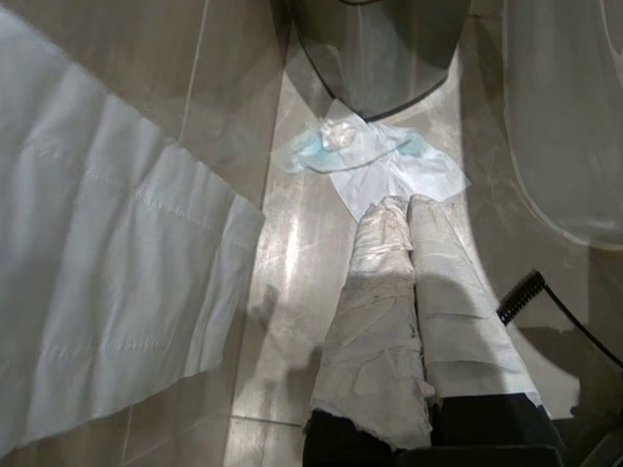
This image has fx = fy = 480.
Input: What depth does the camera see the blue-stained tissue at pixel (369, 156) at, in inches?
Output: 26.4 in.
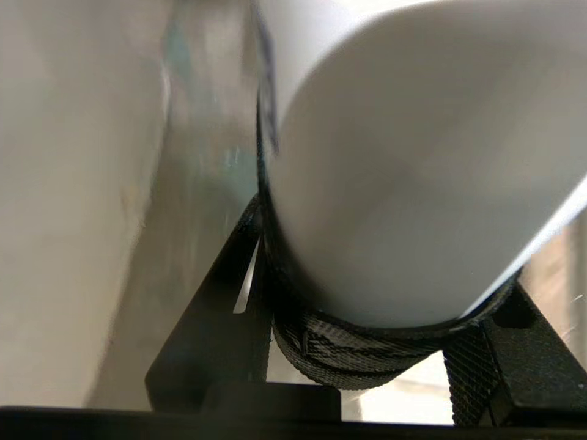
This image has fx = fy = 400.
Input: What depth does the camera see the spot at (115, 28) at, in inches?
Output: 14.0 in.
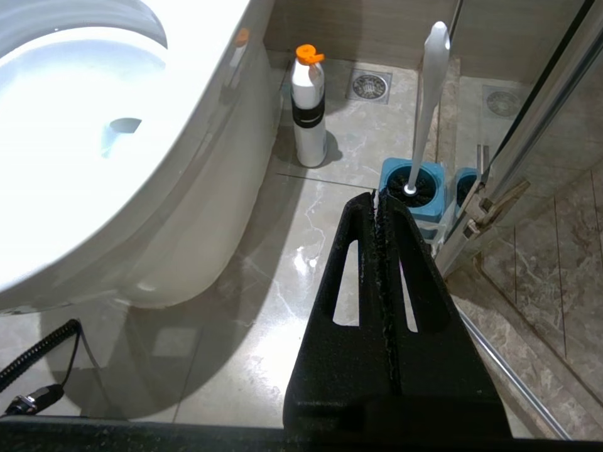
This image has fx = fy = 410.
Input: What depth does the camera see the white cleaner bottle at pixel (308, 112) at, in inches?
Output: 27.0 in.
